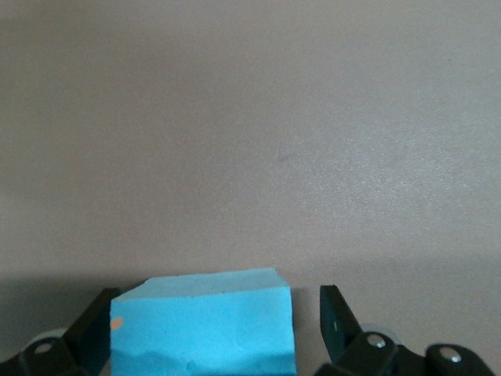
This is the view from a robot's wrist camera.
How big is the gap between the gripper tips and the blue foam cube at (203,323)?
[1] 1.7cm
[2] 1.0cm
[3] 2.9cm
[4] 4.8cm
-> [4]
